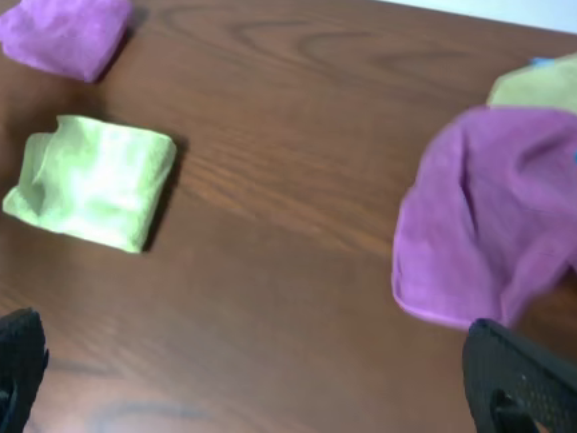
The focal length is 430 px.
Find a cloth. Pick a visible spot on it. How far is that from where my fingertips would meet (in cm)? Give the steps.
Where the fingertips would meet: at (250, 349), depth ≈ 9.5 cm
Cloth: at (509, 219), depth ≈ 39.9 cm
Ahead = object depth - fingertip depth = 39.9 - 9.5 = 30.4 cm
Right of the fingertips ≈ 24.0 cm
Down from the fingertips ≈ -0.8 cm
Total distance = sqrt(ahead^2 + right^2 + down^2) = sqrt(30.4^2 + 24.0^2 + (-0.8)^2) = 38.7 cm
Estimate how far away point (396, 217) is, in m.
0.421
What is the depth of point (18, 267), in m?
0.444
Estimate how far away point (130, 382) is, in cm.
37.8
